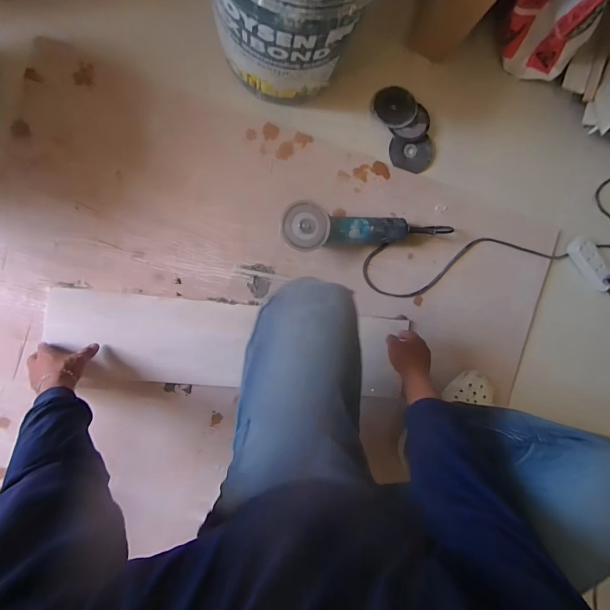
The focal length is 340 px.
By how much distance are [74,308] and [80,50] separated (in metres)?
0.528

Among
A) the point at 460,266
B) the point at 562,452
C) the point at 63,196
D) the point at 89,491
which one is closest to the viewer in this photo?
the point at 89,491

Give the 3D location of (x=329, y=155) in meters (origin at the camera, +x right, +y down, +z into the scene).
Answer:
(0.056, -0.339, 0.774)

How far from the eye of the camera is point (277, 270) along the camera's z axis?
30.14 inches

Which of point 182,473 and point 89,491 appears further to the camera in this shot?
point 182,473

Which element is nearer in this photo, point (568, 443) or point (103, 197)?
point (568, 443)

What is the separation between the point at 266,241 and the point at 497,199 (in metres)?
0.577

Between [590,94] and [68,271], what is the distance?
47.90 inches

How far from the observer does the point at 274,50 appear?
0.560 meters

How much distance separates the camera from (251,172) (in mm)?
742

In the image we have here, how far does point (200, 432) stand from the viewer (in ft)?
2.509

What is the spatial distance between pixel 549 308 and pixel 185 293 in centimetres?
92.6

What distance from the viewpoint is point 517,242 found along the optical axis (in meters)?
0.838

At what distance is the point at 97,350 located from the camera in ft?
2.283

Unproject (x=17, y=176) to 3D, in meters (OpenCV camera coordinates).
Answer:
(-0.574, -0.258, 0.676)

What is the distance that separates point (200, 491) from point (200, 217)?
58.6cm

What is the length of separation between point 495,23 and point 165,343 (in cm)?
102.9

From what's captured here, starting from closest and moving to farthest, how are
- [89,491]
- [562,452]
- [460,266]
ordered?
[89,491]
[562,452]
[460,266]

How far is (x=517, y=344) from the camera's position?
2.858ft

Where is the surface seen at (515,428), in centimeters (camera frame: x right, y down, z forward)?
(30.5, 17.9, 50.4)

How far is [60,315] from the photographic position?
0.704 metres

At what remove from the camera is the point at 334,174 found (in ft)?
2.547
